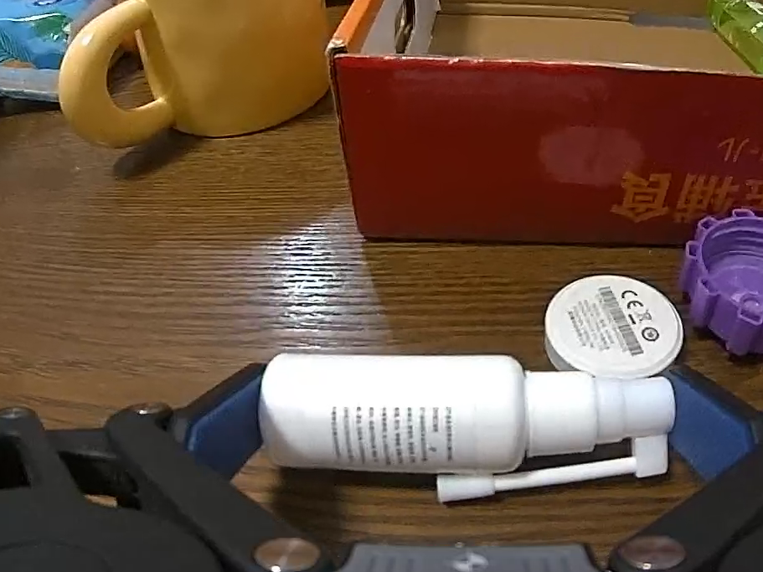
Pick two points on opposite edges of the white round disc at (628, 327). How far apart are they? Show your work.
True size ~ 4.0 cm
Edges: (544, 327), (682, 327)
Apparent size = 682 - 544 = 138 px
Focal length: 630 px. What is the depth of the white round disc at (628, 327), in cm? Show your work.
Distance from the camera = focal length * true size / apparent size = 630 * 4.0 / 138 = 18.3 cm
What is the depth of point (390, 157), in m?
0.191
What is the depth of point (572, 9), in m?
0.377
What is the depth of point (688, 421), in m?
0.125
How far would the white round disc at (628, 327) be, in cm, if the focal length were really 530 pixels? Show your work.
Distance from the camera = focal length * true size / apparent size = 530 * 4.0 / 138 = 15.4 cm
